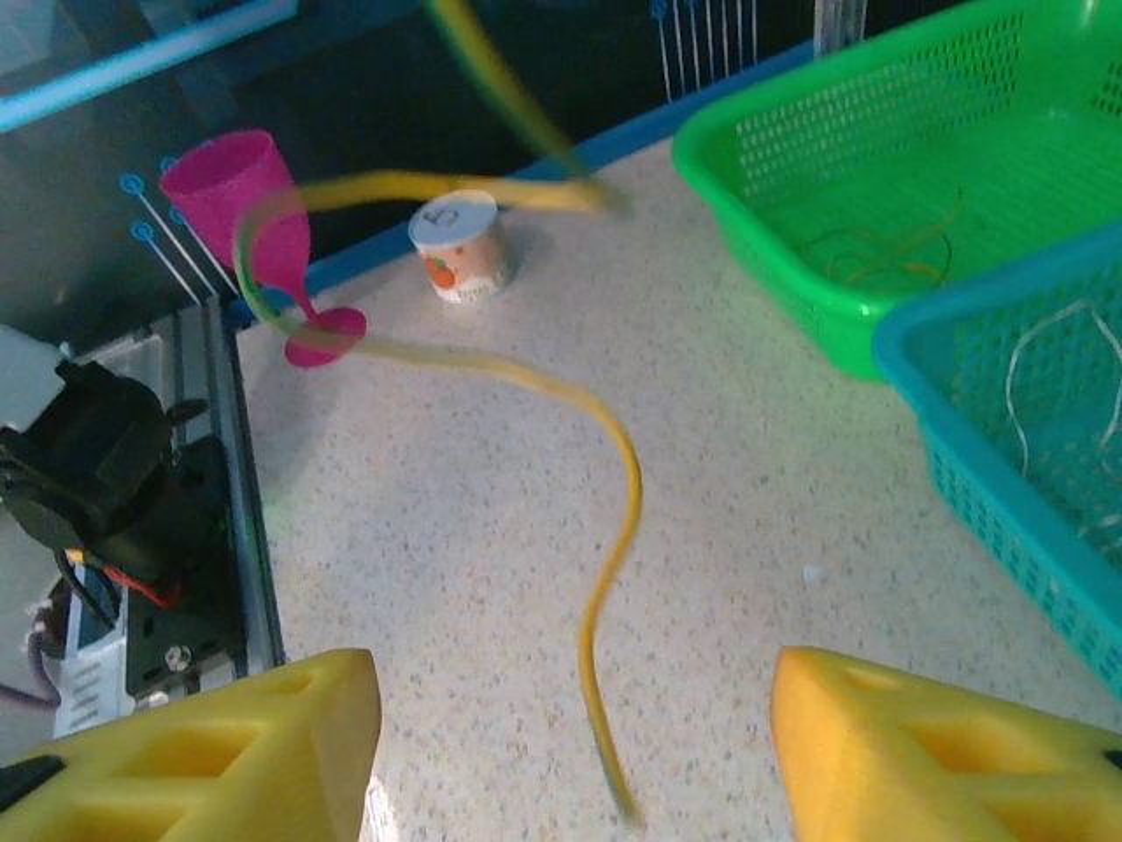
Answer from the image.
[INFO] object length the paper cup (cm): 9
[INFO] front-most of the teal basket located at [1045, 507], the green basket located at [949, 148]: teal basket
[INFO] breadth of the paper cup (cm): 6
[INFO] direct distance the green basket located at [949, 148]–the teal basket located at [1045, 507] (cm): 42
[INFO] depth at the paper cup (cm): 54
